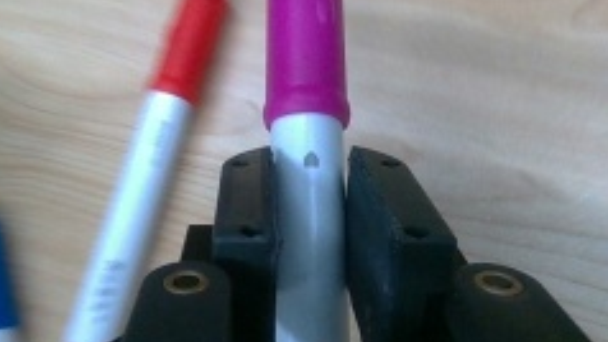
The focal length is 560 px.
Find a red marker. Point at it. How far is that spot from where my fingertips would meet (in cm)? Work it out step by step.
Where the fingertips would meet: pixel (298, 205), depth ≈ 11.2 cm
Red marker: pixel (95, 322), depth ≈ 16.0 cm
Ahead = object depth - fingertip depth = 16.0 - 11.2 = 4.8 cm
Right of the fingertips ≈ -5.5 cm
Down from the fingertips ≈ 3.7 cm
Straight-line distance = √(ahead² + right² + down²) = √(4.8² + (-5.5)² + 3.7²) = 8.2 cm
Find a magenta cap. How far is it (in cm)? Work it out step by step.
Pixel: (305, 39)
Edges: (269, 24), (341, 24)
Apparent span = 341 - 269 = 72 px
True span ≈ 1.6 cm
Distance from the camera = focal length × true span / apparent span = 560 × 1.6 / 72 = 12.4 cm
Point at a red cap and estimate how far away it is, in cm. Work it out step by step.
Pixel: (192, 31)
Edges: (172, 30), (213, 44)
Apparent span = √((213 - 172)² + (44 - 30)²) = 43 px
True span ≈ 1.4 cm
Distance from the camera = focal length × true span / apparent span = 560 × 1.4 / 43 = 18.2 cm
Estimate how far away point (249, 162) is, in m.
0.108
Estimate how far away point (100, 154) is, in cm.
19.4
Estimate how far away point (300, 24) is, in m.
0.118
